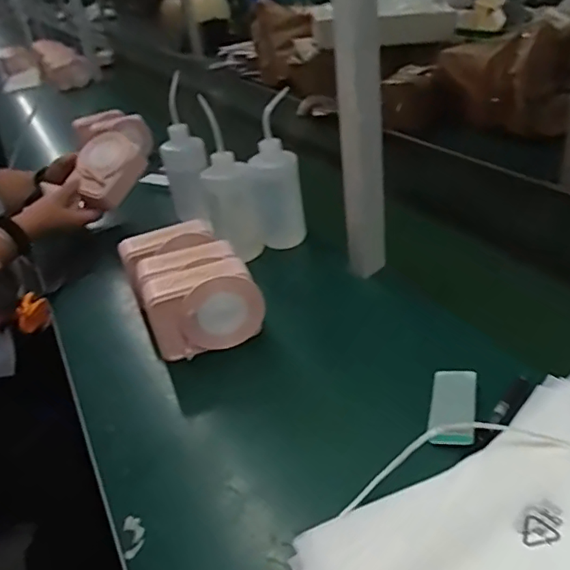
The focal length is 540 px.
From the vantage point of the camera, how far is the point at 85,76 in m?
2.150

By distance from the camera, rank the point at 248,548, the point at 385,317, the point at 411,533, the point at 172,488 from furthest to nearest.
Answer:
the point at 385,317 > the point at 172,488 > the point at 248,548 > the point at 411,533

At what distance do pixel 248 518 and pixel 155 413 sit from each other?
182mm

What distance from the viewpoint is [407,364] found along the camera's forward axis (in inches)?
30.93

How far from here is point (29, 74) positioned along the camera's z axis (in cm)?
242.6

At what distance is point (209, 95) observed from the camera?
2.056m

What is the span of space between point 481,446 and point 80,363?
48.8cm

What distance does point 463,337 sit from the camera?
82.0 centimetres

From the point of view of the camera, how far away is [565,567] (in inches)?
13.47

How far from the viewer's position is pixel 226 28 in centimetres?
243.5

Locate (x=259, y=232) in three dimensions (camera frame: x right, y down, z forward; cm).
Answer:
(-3.9, -8.1, 84.4)

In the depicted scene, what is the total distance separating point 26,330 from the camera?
30.68 inches

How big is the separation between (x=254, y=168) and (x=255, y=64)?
1.240 m

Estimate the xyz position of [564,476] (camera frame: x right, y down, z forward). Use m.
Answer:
(0.211, 0.145, 0.397)

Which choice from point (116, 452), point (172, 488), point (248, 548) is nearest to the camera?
point (248, 548)

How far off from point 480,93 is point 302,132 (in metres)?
0.509

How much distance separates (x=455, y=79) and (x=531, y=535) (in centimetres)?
108.8

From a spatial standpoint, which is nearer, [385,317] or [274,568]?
[274,568]

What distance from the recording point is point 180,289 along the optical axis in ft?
2.031

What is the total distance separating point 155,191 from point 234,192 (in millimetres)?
352

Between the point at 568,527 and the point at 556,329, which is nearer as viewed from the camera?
the point at 568,527

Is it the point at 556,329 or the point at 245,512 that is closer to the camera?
the point at 245,512

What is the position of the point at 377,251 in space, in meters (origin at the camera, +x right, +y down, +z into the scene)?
(0.129, -0.047, 0.754)
